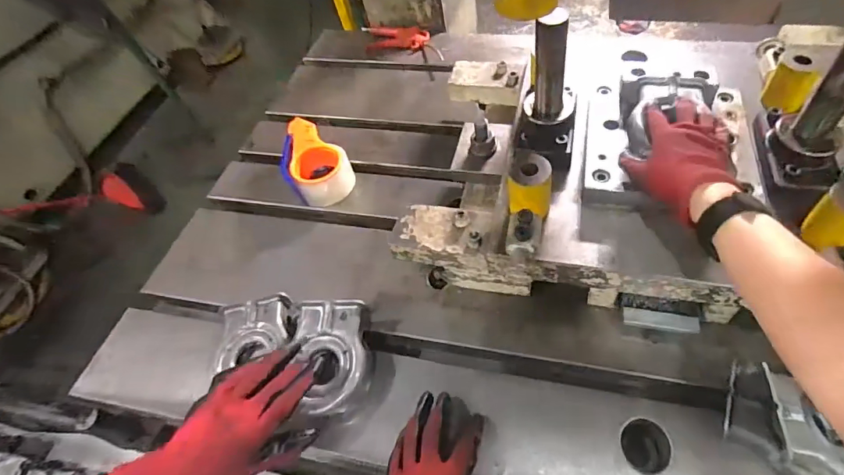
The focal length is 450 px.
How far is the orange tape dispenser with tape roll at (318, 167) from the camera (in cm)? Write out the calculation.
Endpoints: (288, 122), (347, 196)
Actual span ~ 15.6 cm
Apparent span = sqrt((347 - 288)**2 + (196 - 122)**2) = 95 px
Distance from the camera = focal length * actual span / apparent span = 450 * 15.6 / 95 = 73.9 cm
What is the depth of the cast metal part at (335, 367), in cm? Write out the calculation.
Endpoints: (328, 300), (336, 415)
Actual span ~ 13.6 cm
Apparent span = sqrt((336 - 328)**2 + (415 - 300)**2) = 115 px
Distance from the camera = focal length * actual span / apparent span = 450 * 13.6 / 115 = 53.2 cm
